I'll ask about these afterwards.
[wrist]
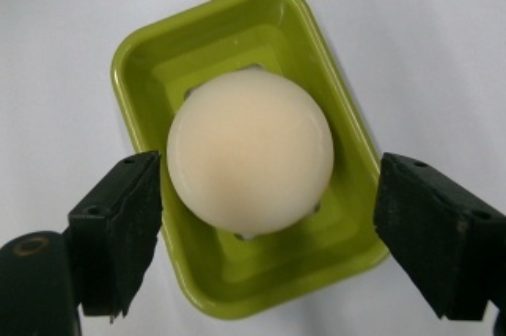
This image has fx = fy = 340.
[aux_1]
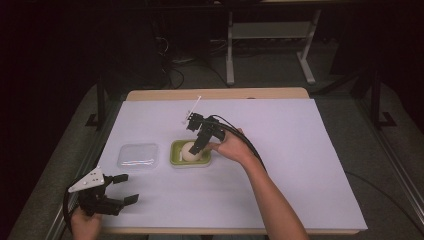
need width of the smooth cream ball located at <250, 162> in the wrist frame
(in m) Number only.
0.064
